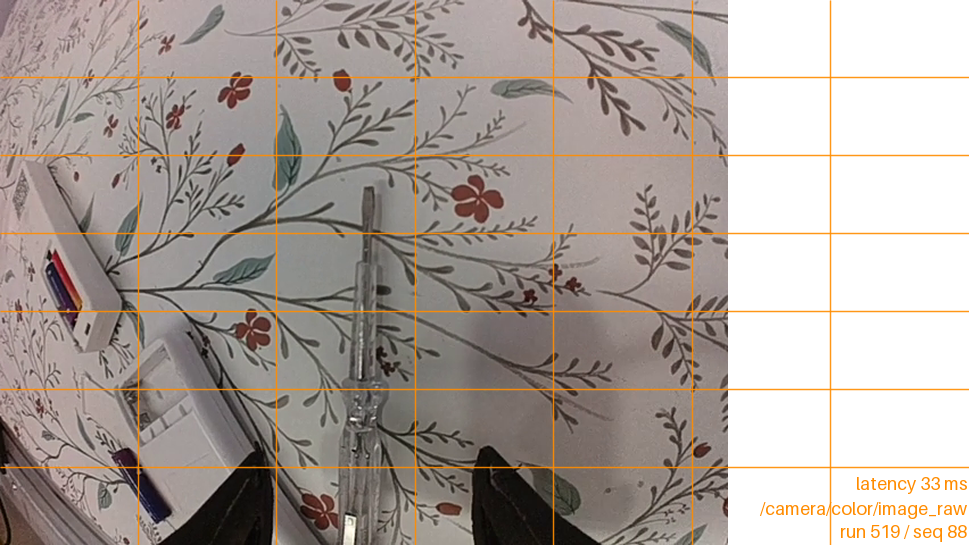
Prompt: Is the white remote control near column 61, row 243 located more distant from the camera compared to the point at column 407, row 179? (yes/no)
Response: Yes

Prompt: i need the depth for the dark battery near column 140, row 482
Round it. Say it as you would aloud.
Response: Sixteen centimetres

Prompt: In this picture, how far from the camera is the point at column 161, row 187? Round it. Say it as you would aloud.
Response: Fifteen centimetres

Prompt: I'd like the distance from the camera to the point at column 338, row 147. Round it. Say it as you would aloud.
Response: Twelve centimetres

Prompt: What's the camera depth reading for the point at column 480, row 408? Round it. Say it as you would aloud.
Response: Eleven centimetres

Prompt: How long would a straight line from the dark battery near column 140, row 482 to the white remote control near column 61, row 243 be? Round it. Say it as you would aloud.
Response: Thirteen centimetres

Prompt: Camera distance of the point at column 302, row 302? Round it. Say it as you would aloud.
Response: Thirteen centimetres

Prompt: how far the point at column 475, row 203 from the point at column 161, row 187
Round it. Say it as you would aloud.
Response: Thirteen centimetres

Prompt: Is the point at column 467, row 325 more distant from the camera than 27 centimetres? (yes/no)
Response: No

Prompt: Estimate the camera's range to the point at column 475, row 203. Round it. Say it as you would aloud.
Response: Eleven centimetres

